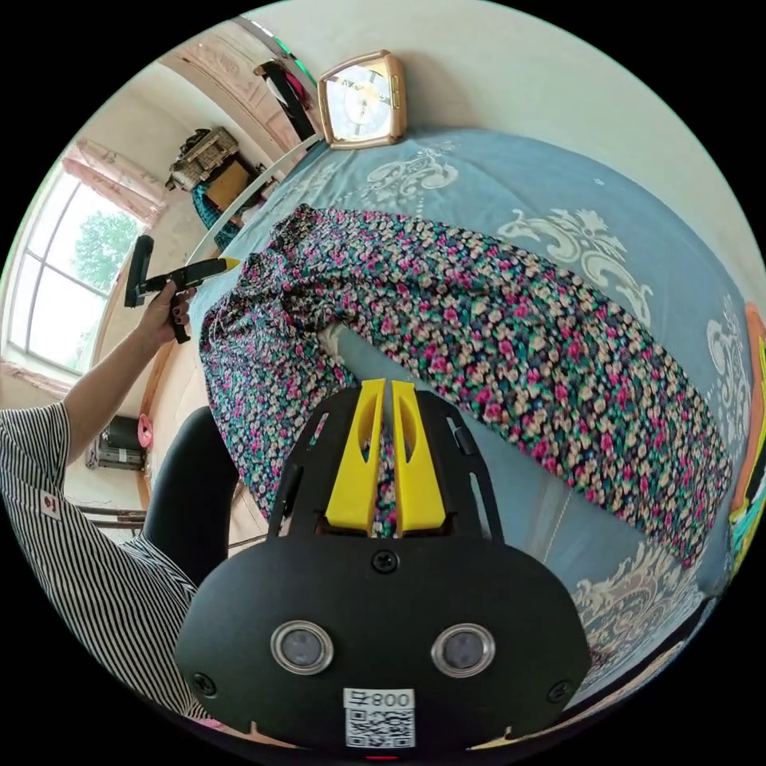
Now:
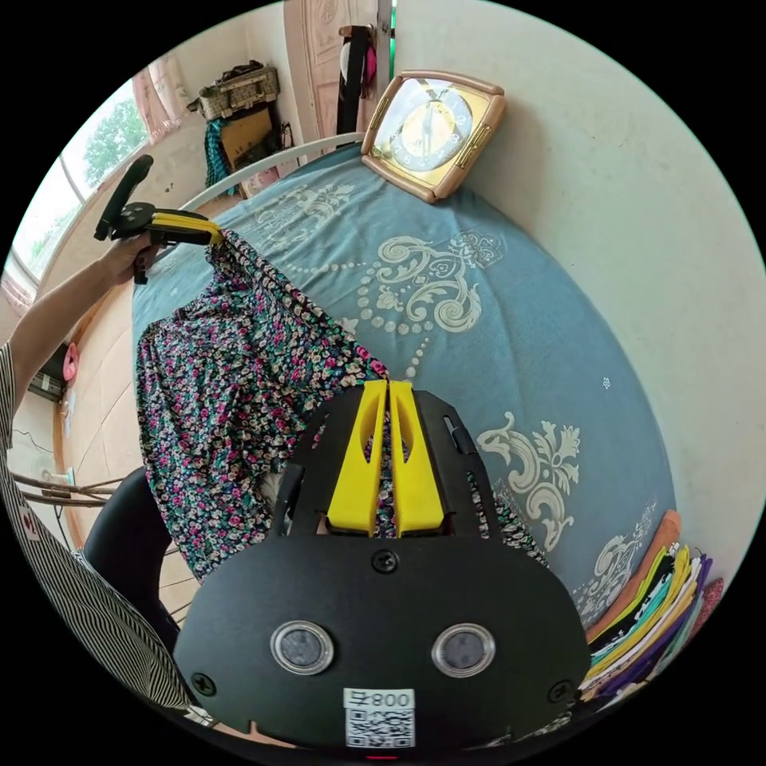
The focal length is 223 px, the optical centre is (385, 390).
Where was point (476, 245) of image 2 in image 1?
[437, 146]
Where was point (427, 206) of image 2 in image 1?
[391, 146]
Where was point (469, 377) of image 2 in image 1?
[466, 202]
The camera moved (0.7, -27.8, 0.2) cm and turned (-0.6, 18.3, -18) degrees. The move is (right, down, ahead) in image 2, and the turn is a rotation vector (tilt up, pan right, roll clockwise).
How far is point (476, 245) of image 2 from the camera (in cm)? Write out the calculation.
Match in image 1: (437, 146)
Lens distortion: too large to triangulate
Depth ≈ 42.5 cm
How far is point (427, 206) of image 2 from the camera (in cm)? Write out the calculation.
Match in image 1: (391, 146)
Lens distortion: too large to triangulate
Depth ≈ 46.2 cm
